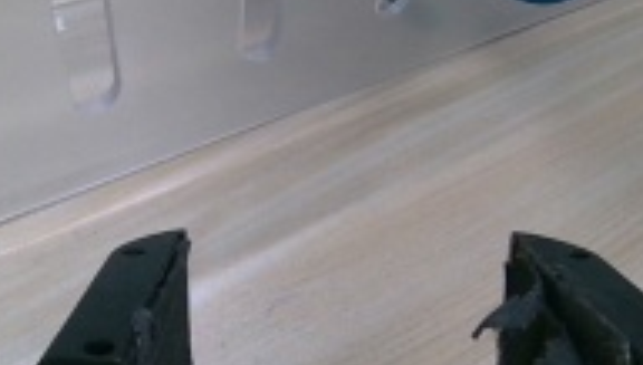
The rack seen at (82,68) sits 143mm from the camera.
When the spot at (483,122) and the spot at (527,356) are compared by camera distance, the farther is the spot at (483,122).
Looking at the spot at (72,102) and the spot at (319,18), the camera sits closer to the spot at (72,102).
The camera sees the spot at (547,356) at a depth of 88mm.
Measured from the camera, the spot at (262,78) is 173mm away.
